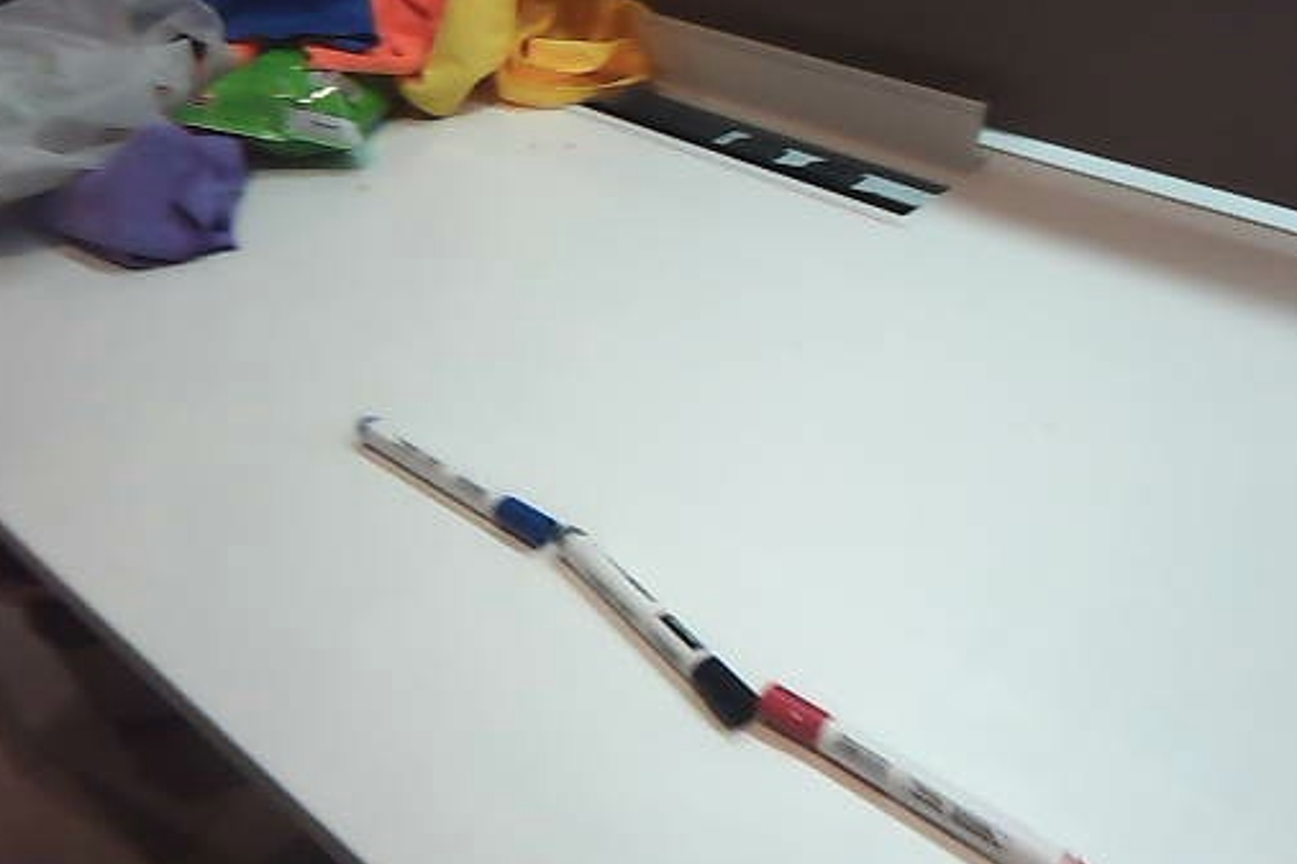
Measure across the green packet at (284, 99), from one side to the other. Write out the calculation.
Actual span ≈ 8.6 cm
Edge pixels: (268, 149), (300, 51)
Span in the image = √((300 - 268)² + (149 - 51)²) = 103 px
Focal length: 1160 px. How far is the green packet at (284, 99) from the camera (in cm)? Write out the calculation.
Depth = focal length · actual span / span in the image = 1160 · 8.6 / 103 = 96.9 cm
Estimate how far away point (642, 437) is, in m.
0.64
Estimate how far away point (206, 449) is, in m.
0.63
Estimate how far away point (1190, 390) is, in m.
0.67
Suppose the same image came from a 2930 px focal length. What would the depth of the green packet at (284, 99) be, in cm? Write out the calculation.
Depth = focal length · actual span / span in the image = 2930 · 8.6 / 103 = 244.6 cm
